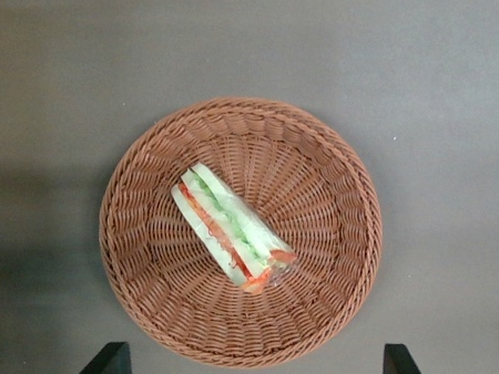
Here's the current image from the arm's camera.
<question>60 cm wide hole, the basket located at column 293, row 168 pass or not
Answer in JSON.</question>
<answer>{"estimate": true}</answer>
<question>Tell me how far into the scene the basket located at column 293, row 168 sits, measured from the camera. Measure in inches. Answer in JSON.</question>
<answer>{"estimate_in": 18.8}</answer>
